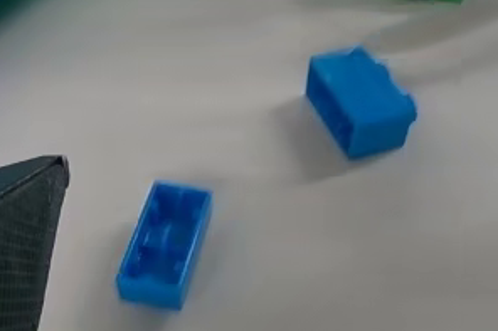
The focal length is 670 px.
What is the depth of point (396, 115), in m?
0.194
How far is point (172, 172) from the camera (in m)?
0.194
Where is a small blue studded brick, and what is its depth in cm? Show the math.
Location: (367, 113)
Edges: (330, 54), (393, 148)
Size in the image = √((393 - 330)² + (148 - 54)²) = 113 px
Physical size ≈ 3.6 cm
Depth = focal length × physical size / size in the image = 670 × 3.6 / 113 = 21.3 cm
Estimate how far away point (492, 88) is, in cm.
21.7
